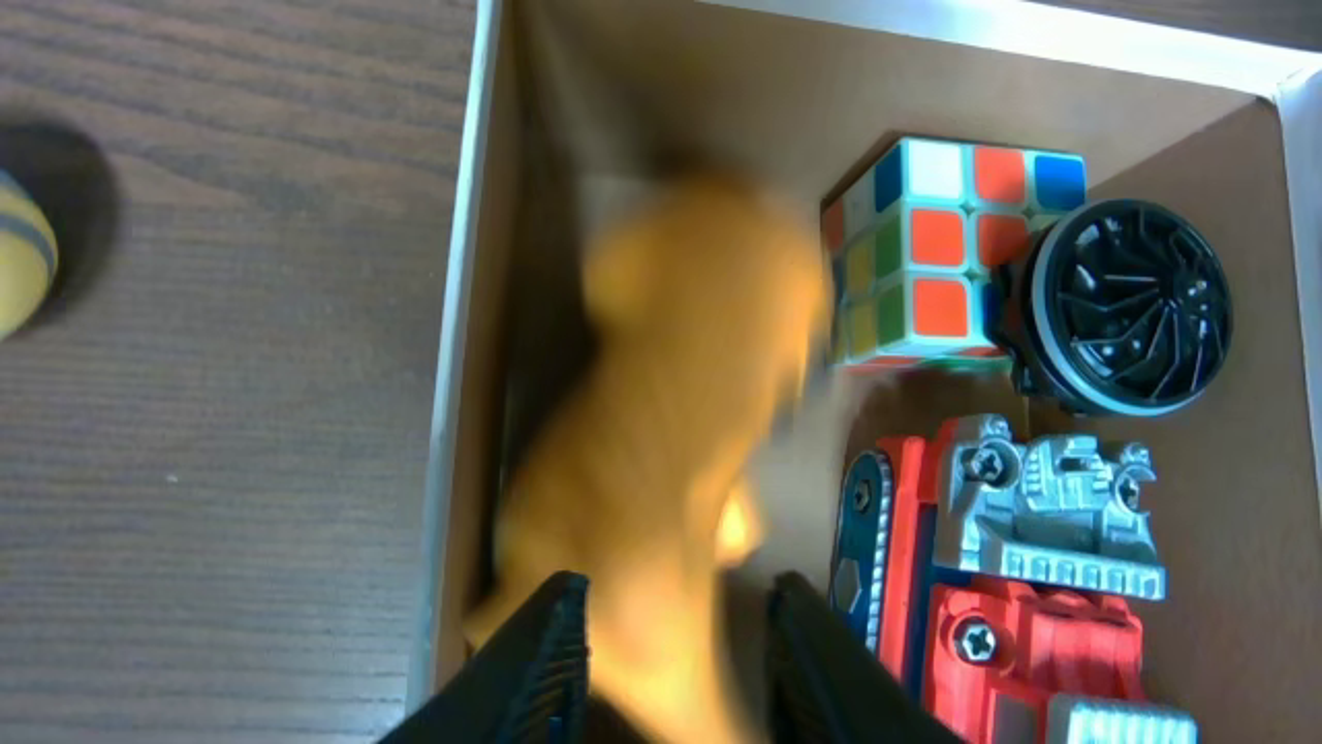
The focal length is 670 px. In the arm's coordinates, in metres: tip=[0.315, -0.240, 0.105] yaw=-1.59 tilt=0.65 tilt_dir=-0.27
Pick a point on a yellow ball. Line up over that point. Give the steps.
Yellow ball: pixel (29, 259)
Spot straight below the gripper: (594, 545)
Offset right in the picture ~ -0.143 m
Offset up in the picture ~ 0.070 m
Picture right, in the arm's axes = (cos(yaw), sin(yaw)) = (cos(-1.59), sin(-1.59)) = (-0.019, -1.000)
Picture up, in the arm's axes = (-sin(yaw), cos(yaw)) = (1.000, -0.019)
Move = offset right * picture right + offset up * picture up = -0.143 * (-0.019, -1.000) + 0.070 * (1.000, -0.019) = (0.073, 0.142) m
Target = tip + move = (0.315, -0.240) + (0.073, 0.142) = (0.388, -0.098) m
Length of the move = sqrt(0.073**2 + 0.142**2) = 0.160 m
Lined up before the move (within 0.02 m)? 0.160 >= 0.02, so no
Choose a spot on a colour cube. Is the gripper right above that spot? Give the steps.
Colour cube: pixel (938, 215)
Spot straight below the gripper: (594, 545)
Offset right in the picture ~ 0.083 m
Offset up in the picture ~ 0.089 m
Picture right, in the arm's axes = (cos(yaw), sin(yaw)) = (cos(-1.59), sin(-1.59)) = (-0.019, -1.000)
Picture up, in the arm's axes = (-sin(yaw), cos(yaw)) = (1.000, -0.019)
Move = offset right * picture right + offset up * picture up = 0.083 * (-0.019, -1.000) + 0.089 * (1.000, -0.019) = (0.087, -0.085) m
Target = tip + move = (0.315, -0.240) + (0.087, -0.085) = (0.402, -0.325) m
Length of the move = sqrt(0.087**2 + (-0.085)**2) = 0.122 m
Lined up (within 0.02 m)? 0.122 >= 0.02, so no
